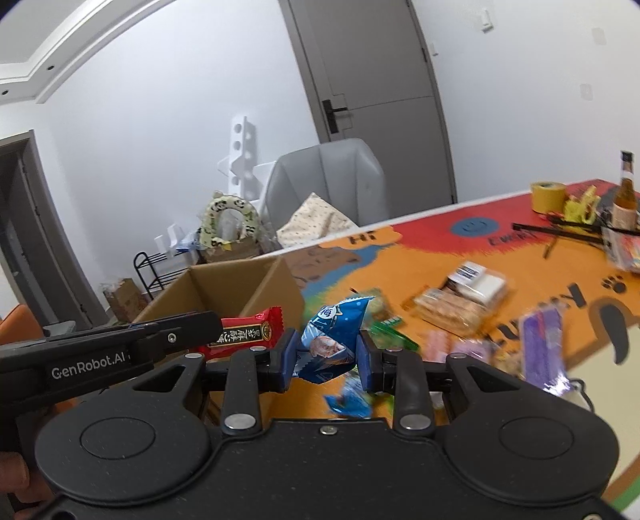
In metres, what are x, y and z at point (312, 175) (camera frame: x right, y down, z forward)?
(-0.066, -0.350, 1.151)

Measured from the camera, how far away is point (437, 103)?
1.732 m

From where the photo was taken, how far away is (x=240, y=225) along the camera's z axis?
5.903 ft

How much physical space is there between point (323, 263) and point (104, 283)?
8.988 feet

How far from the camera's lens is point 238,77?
5.369ft

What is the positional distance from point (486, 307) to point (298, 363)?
24.4 centimetres

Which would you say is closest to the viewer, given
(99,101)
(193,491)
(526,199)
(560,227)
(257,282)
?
(193,491)

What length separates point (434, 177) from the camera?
198.1cm

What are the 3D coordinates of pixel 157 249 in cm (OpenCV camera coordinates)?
(-139.3, -11.5, 213.9)

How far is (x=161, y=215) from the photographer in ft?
6.629

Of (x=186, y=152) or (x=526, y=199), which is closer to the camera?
(x=526, y=199)

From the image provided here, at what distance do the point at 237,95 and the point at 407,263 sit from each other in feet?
5.966

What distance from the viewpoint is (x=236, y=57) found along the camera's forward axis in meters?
1.573

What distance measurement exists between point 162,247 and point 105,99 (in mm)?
1330

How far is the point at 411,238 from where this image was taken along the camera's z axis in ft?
1.739

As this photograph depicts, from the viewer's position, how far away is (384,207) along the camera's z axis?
1041 millimetres

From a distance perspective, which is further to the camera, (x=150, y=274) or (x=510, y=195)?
(x=150, y=274)

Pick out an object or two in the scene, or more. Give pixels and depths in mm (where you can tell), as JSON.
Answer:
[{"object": "puffy blue snack bag", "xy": [330, 342], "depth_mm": 130}, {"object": "red packet", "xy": [244, 334]}]
